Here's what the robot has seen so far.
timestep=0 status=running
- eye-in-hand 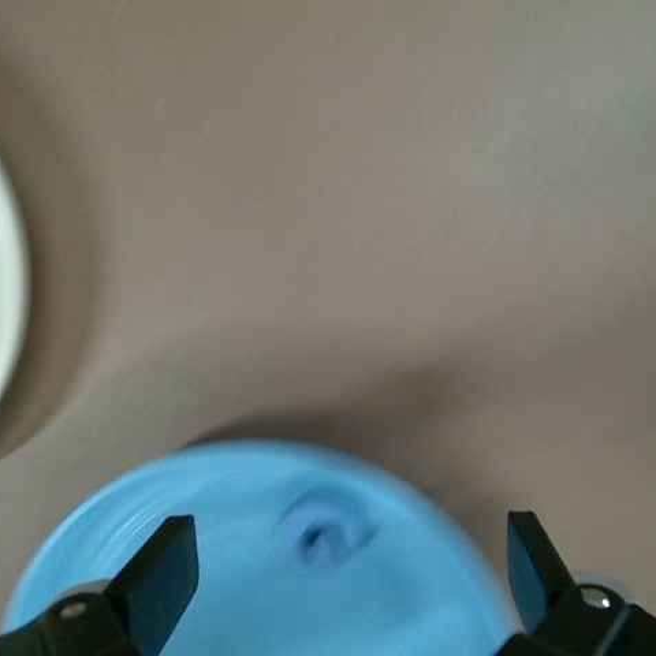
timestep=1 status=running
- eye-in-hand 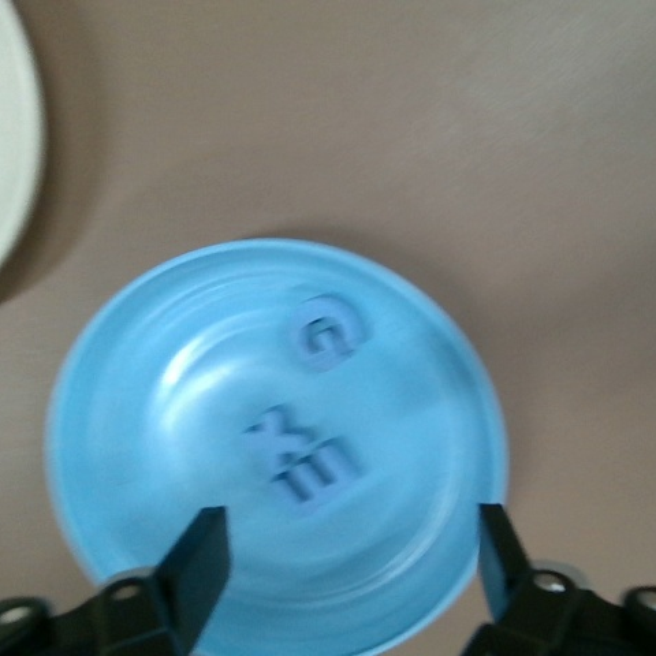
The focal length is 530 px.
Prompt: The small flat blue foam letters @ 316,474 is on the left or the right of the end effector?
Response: Left.

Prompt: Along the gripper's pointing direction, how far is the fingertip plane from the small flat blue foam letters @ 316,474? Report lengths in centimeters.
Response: Approximately 8 cm.

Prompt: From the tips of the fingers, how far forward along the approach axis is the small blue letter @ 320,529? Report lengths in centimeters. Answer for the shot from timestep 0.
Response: Approximately 4 cm.

